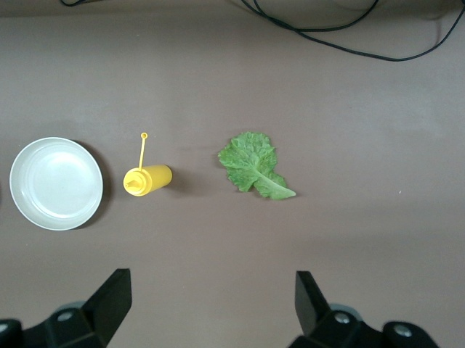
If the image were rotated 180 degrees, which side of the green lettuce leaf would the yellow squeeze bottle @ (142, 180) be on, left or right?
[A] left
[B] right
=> [B]
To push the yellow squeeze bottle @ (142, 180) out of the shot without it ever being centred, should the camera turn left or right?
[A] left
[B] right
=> [B]
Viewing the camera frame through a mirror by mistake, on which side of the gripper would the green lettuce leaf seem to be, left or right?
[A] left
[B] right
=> [A]
